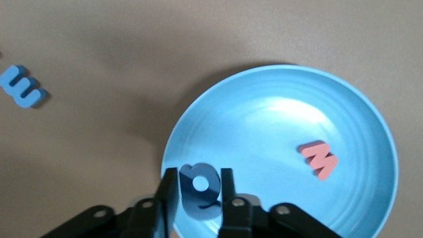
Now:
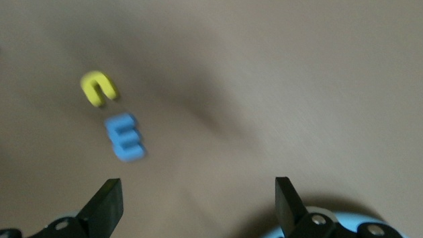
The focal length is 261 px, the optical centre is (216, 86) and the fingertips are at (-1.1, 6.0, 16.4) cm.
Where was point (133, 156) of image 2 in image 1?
[34, 99]
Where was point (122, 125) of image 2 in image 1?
[13, 77]
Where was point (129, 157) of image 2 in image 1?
[30, 102]
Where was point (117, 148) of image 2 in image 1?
[17, 99]
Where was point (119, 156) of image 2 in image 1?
[21, 104]
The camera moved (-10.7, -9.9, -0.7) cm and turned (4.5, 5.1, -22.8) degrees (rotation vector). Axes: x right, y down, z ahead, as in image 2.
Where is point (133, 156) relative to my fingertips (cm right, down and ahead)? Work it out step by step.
Same point in image 1: (34, 99)
Lens distortion: small
Without the rotation = (34, 99) rotated by (-4.5, -5.1, 22.8) degrees = (4, 39)
Parallax in x = 4 - 133 = -129 px
Pixels from centre = 4 - 216 = -212 px
Depth = (focal length * move right - pixels from centre * move ahead) / parallax = (261 * (-10.7) - (-212) * (-0.7)) / (-129) = (-2792.7 - 148.4) / (-129) = -2941.1 / (-129) = 22.8 cm
Right of the camera = (x - centre x) * depth / focal length = (133 - 216) * 22.8 / 261 = -7.3 cm
Down from the camera = (y - centre y) * depth / focal length = (156 - 86) * 22.8 / 261 = 6.1 cm
From the fingertips = (right, down, depth) - fingertips = (-7.3, 6.1, 22.8) - (-1.1, 6.0, 16.4) = (-6.2, 0.1, 6.4) cm
Between the fingers? no
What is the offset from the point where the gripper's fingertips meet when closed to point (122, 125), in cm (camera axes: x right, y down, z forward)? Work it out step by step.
Same point in image 1: (13, 77)
Lens distortion: small
Without the rotation = (13, 77) rotated by (-4.5, -5.1, 22.8) degrees = (-7, 9)
Parallax in x = -7 - 122 = -129 px
Pixels from centre = -7 - 216 = -223 px
Depth = (focal length * move right - pixels from centre * move ahead) / parallax = (261 * (-10.7) - (-223) * (-0.7)) / (-129) = (-2792.7 - 156.1) / (-129) = -2948.8 / (-129) = 22.9 cm
Right of the camera = (x - centre x) * depth / focal length = (122 - 216) * 22.9 / 261 = -8.2 cm
Down from the camera = (y - centre y) * depth / focal length = (125 - 86) * 22.9 / 261 = 3.4 cm
From the fingertips = (right, down, depth) - fingertips = (-8.2, 3.4, 22.9) - (-1.1, 6.0, 16.4) = (-7.1, -2.6, 6.5) cm
Between the fingers? no
